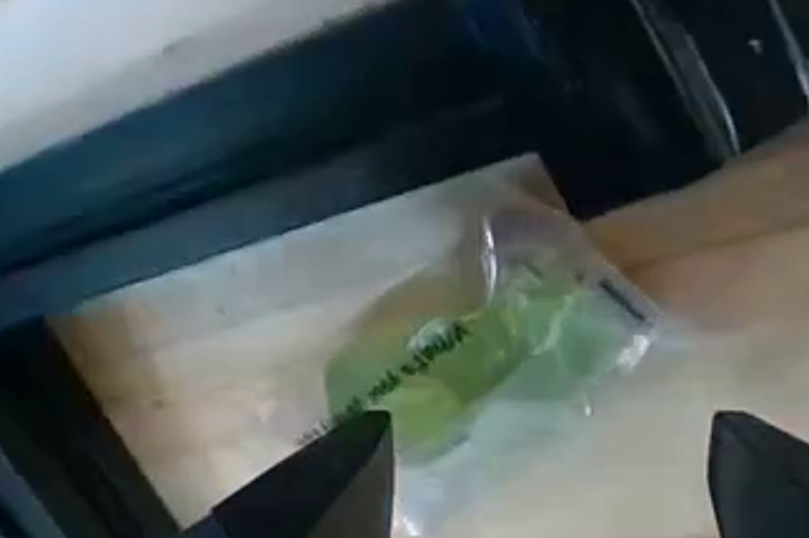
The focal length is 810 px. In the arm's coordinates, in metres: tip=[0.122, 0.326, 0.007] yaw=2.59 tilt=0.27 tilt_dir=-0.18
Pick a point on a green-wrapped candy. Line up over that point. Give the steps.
Green-wrapped candy: pixel (484, 356)
Going straight down, the gripper lands at: (578, 404)
Error right in the image ≈ -0.013 m
Error up in the image ≈ 0.008 m
Image right, in the arm's axes = (cos(yaw), sin(yaw)) = (cos(2.59), sin(2.59)) = (-0.852, 0.524)
Image up, in the arm's axes = (-sin(yaw), cos(yaw)) = (-0.524, -0.852)
Move = error right · image right + error up · image up = -0.013 · (-0.852, 0.524) + 0.008 · (-0.524, -0.852) = (0.007, -0.014) m
New position = tip + move = (0.122, 0.326) + (0.007, -0.014) = (0.129, 0.312) m
Length of the move = √(0.007² + (-0.014)²) = 0.016 m
Lined up already (within 0.02 m)? 0.016 < 0.02, so yes
